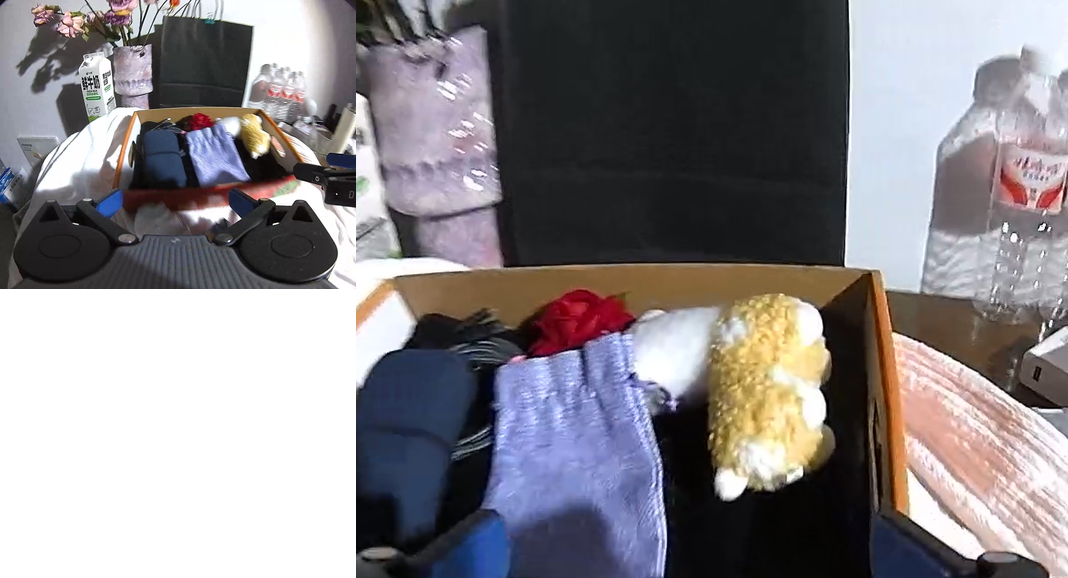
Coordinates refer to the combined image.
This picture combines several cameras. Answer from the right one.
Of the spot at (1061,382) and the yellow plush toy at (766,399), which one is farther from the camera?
spot at (1061,382)
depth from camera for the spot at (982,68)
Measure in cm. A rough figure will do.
47
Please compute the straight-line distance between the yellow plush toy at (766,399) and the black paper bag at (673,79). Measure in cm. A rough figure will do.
24
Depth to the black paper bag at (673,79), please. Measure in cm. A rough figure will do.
43
